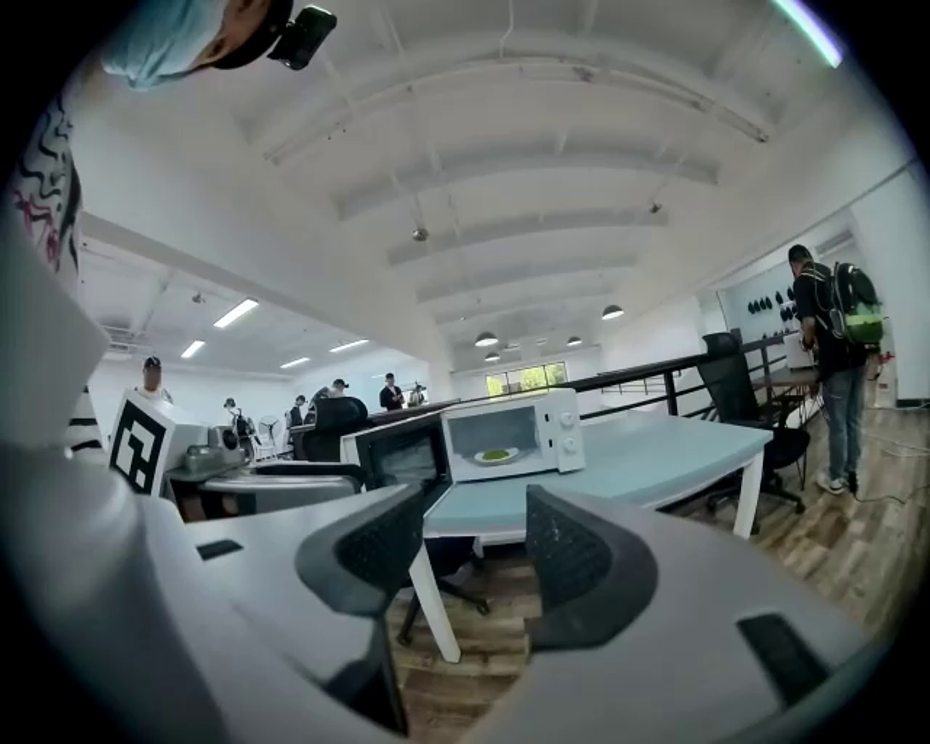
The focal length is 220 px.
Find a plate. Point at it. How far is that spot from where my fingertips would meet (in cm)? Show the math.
Where the fingertips would meet: at (454, 478), depth: about 10.7 cm
Plate: at (512, 451), depth: about 75.7 cm
Forward = object depth - fingertip depth = 75.7 - 10.7 = 65.0 cm
Right of the fingertips: about 16.5 cm
Down from the fingertips: about 22.1 cm
Distance = sqrt(forward^2 + right^2 + down^2) = sqrt(65.0^2 + 16.5^2 + 22.1^2) = 70.6 cm
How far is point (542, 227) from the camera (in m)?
3.265
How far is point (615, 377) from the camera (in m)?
1.295
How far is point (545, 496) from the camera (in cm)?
8.3
